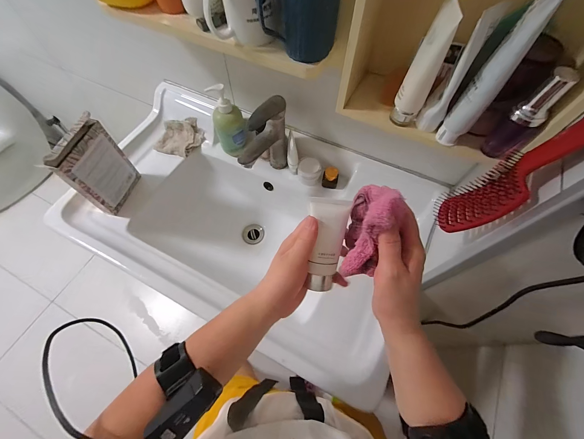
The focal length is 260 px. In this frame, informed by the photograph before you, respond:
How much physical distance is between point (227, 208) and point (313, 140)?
1.084 ft

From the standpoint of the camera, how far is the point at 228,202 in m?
0.77

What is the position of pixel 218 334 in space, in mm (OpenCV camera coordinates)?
(-83, 129, 292)

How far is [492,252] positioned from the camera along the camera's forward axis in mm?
334

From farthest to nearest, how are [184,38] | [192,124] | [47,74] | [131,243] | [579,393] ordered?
1. [47,74]
2. [192,124]
3. [131,243]
4. [184,38]
5. [579,393]

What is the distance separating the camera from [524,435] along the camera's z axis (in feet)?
1.37

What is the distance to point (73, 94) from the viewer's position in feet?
4.11

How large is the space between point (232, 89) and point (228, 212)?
1.087ft

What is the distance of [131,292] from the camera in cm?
128.3

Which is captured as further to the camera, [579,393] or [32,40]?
[32,40]

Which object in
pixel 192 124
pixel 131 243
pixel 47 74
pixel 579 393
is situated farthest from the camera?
pixel 47 74

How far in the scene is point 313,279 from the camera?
1.113 feet

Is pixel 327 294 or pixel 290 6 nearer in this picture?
pixel 290 6

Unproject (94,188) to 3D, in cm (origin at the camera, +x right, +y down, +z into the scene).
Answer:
(-41.1, -6.5, 54.0)

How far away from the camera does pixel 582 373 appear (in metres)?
0.37

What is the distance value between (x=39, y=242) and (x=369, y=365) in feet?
5.92

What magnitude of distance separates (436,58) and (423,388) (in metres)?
0.34

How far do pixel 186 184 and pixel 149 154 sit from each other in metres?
0.12

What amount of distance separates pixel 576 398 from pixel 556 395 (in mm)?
35

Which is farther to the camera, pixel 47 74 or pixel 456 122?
pixel 47 74

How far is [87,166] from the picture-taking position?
0.51m

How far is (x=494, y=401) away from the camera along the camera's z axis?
501 millimetres

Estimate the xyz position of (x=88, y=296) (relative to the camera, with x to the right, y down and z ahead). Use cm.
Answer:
(-98.9, 37.2, 126.4)
